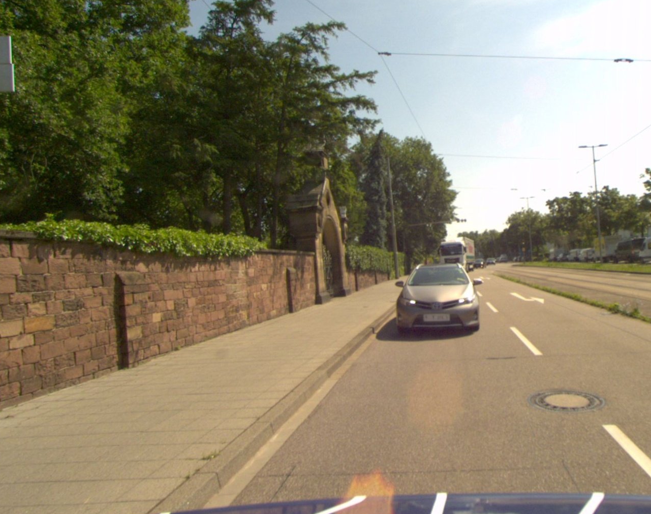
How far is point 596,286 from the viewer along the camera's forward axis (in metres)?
18.6

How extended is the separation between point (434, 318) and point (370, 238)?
3541cm

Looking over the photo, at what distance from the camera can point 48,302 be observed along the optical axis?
6.81 m

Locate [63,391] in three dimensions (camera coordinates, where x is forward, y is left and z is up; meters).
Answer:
(6.87, 3.13, -1.71)

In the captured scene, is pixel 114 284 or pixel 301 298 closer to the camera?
pixel 114 284

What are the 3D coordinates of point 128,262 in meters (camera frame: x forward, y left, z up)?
(8.15, 2.85, -0.08)

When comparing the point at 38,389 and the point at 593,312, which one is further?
the point at 593,312

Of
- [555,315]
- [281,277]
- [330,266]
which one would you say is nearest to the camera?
[555,315]

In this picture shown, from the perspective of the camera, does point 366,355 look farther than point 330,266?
No

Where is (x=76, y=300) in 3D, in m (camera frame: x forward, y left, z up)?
(7.20, 3.12, -0.59)

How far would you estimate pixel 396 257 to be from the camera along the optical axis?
1543 inches

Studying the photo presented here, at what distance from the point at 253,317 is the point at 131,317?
4362mm

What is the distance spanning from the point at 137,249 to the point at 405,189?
48.6 metres

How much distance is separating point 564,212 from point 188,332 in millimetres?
75273

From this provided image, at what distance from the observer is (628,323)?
9.38 meters

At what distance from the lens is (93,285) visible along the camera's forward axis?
7479mm

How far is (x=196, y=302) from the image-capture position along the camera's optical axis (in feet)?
32.7

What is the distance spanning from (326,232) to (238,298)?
31.6 ft

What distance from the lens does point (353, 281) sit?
2414 centimetres

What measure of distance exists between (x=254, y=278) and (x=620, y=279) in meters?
19.3

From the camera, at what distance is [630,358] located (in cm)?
633

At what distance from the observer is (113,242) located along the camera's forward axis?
8.00 m

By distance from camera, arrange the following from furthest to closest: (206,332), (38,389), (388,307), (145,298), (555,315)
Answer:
(388,307), (555,315), (206,332), (145,298), (38,389)
